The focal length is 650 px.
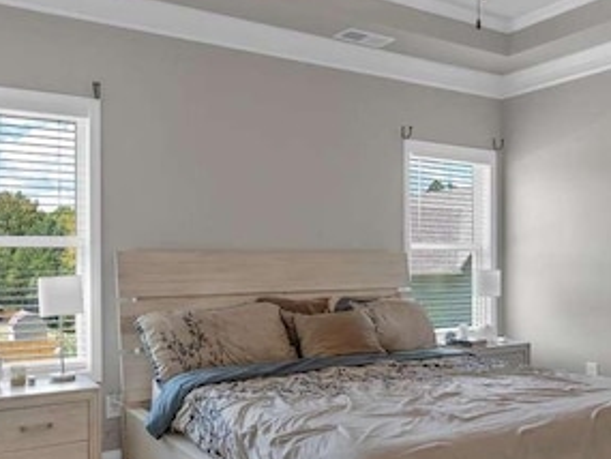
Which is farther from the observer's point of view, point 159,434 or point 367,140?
point 367,140

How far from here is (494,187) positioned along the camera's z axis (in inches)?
221

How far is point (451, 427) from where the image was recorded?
7.38ft

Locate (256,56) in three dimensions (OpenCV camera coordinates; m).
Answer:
(-0.33, -1.15, 4.43)

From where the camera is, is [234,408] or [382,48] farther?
[382,48]

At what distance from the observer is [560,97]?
17.1ft

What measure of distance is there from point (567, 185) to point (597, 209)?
329mm

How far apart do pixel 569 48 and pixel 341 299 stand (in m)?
2.53

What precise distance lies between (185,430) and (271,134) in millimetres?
2168

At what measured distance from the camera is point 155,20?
4039 millimetres

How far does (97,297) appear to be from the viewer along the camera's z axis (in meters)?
3.76

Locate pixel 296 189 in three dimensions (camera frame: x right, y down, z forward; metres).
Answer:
(-0.06, -0.27, 4.55)

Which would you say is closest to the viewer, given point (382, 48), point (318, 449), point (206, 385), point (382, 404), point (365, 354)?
point (318, 449)

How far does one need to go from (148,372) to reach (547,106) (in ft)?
12.3

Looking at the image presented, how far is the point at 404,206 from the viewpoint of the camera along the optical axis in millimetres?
5057

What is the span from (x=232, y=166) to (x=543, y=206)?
2657mm

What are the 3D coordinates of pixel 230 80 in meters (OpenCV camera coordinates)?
(-0.49, -0.97, 4.32)

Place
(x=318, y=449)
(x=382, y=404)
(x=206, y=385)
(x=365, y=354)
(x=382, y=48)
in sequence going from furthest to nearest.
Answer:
(x=382, y=48), (x=365, y=354), (x=206, y=385), (x=382, y=404), (x=318, y=449)

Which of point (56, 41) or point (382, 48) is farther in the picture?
point (382, 48)

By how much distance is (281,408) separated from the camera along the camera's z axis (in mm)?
2596

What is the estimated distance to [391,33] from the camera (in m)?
4.48

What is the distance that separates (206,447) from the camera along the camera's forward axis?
2.78 metres

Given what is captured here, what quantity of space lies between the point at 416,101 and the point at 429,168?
1.79ft
